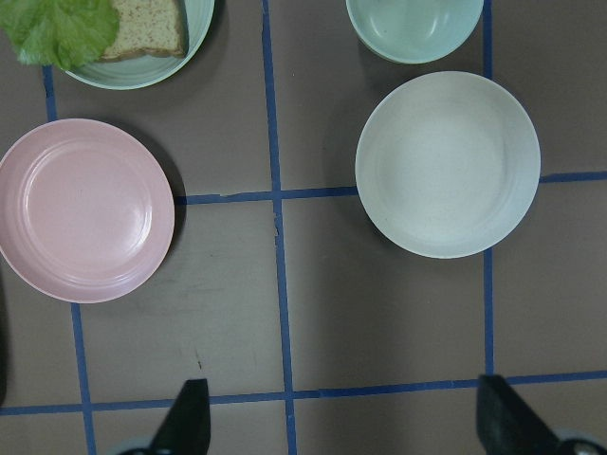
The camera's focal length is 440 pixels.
Operator: Estimate depth: the spot at pixel x=301, y=334. Measure in centimetres. Round it. Leave out the unit.
Robot: 52
Operator: Give me the range from the camera to the spot at pixel x=503, y=350. Measure in centimetres. Round it. Leave out the unit.
Robot: 52
Operator: If I'm looking through this camera, how far away is the spot at pixel x=173, y=113, in centimetres? Round it. Leave out the unit.
Robot: 48
Operator: Depth reading at the spot at pixel x=450, y=300, in centimetres? Round it. Leave out the unit.
Robot: 51
Operator: the depth at the spot at pixel x=337, y=104, in centimetres? Round it. Leave out the unit.
Robot: 48
Operator: Please tell me the depth of the spot at pixel x=70, y=352 as seen from the camera. Measure in centimetres. Round it. Leave out the unit.
Robot: 52
Operator: How far is the spot at pixel x=503, y=350 from the spot at pixel x=517, y=165, in centimetres? Round it. Leave out the unit.
Robot: 22
